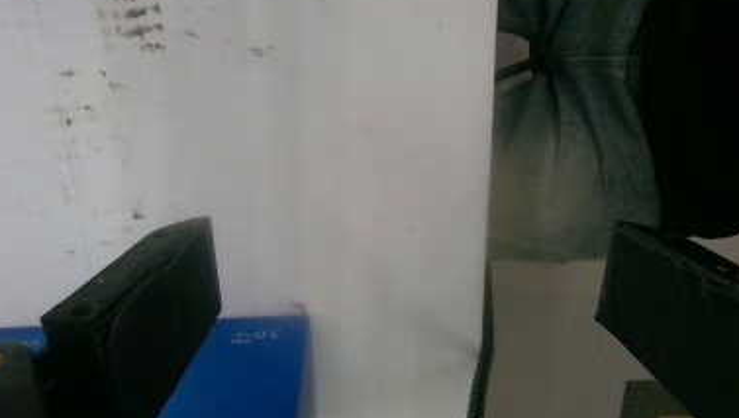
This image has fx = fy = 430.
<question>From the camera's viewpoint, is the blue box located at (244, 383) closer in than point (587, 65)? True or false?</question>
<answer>True.</answer>
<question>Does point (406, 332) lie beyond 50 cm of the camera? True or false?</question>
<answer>False.</answer>
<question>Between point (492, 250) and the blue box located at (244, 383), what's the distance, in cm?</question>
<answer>Around 30 cm.</answer>
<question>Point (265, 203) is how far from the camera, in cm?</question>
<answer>Around 31 cm.</answer>
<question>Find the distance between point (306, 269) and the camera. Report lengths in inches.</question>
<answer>Around 13 in.</answer>
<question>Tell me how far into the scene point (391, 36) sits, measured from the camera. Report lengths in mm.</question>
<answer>Around 287 mm.</answer>
